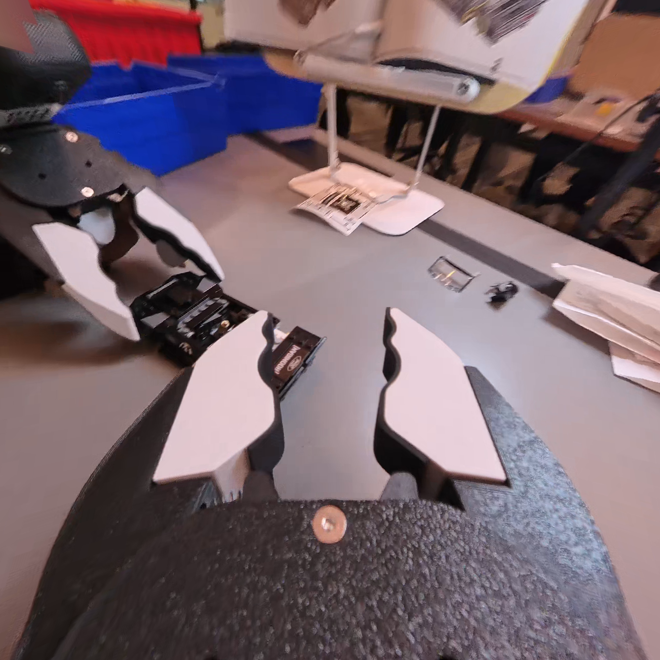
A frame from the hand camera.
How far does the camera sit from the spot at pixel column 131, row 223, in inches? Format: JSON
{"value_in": 10.0}
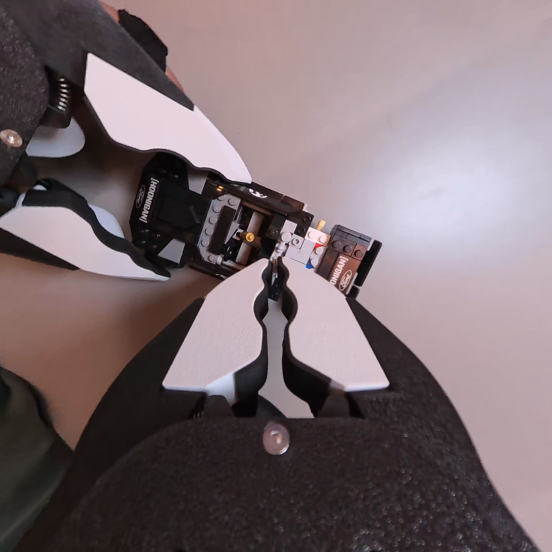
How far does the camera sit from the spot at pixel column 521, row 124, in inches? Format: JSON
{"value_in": 6.2}
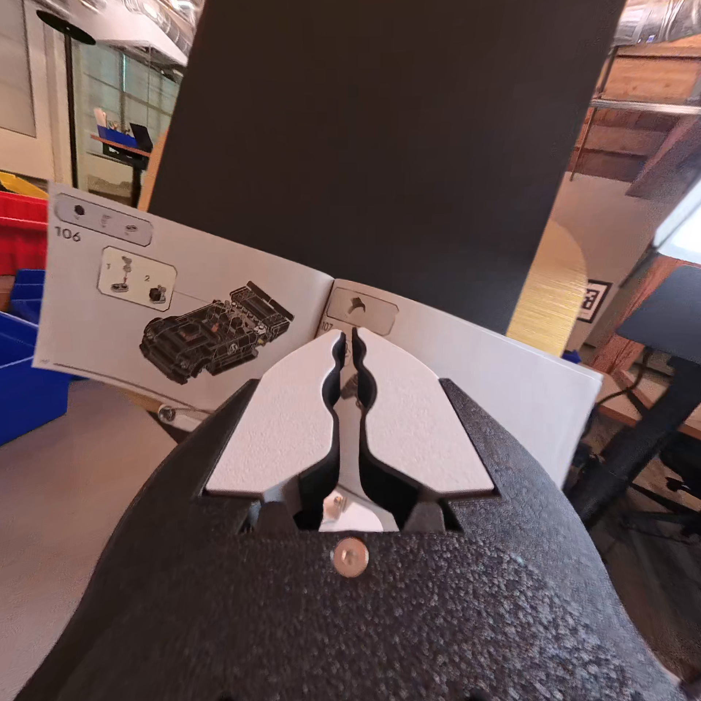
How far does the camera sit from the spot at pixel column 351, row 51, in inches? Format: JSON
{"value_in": 7.9}
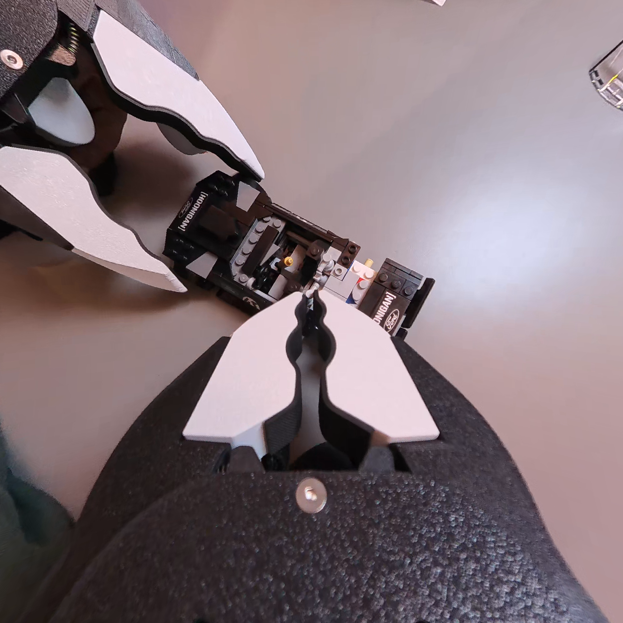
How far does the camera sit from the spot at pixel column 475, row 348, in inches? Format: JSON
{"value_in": 6.7}
